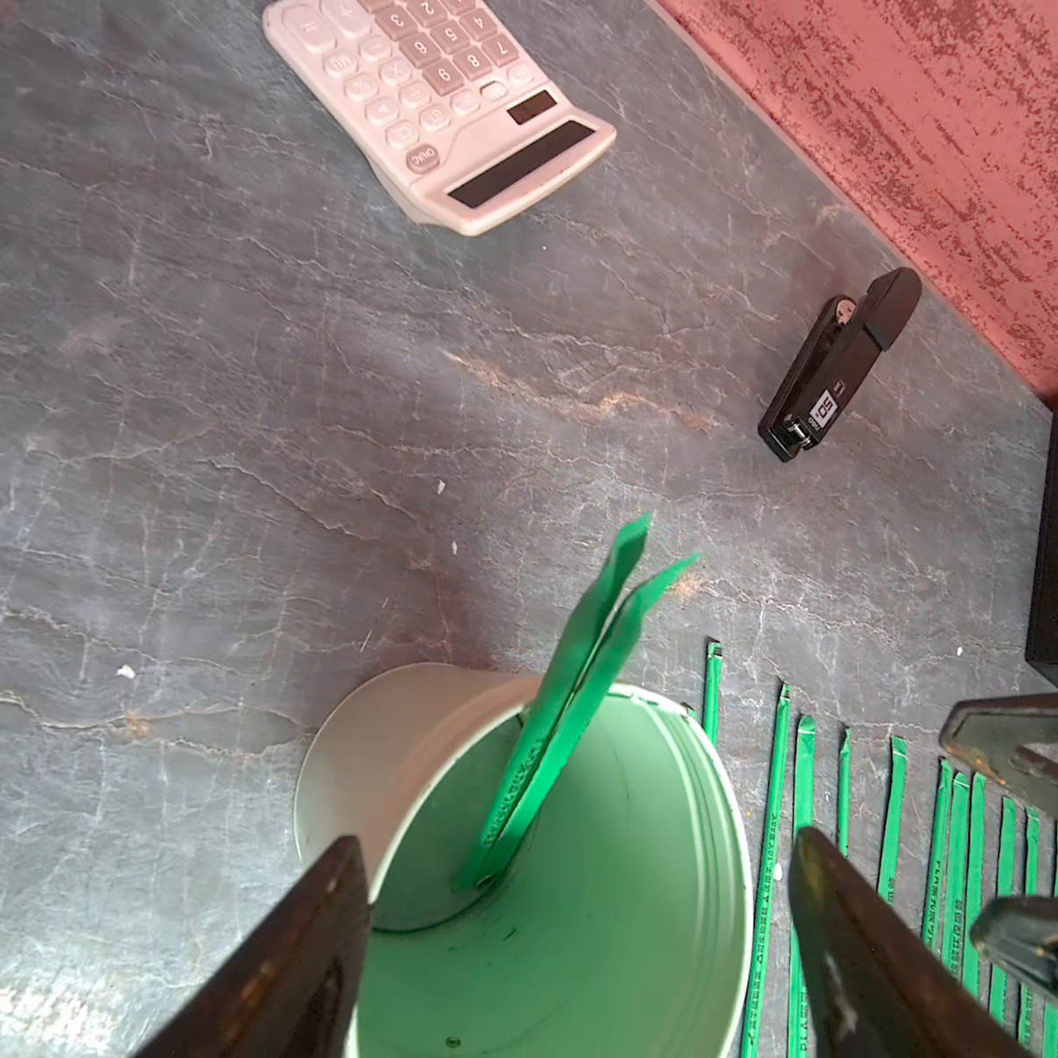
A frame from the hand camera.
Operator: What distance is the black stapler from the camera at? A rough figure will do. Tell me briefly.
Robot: 400 mm, roughly.
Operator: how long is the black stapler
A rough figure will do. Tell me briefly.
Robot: Roughly 150 mm.
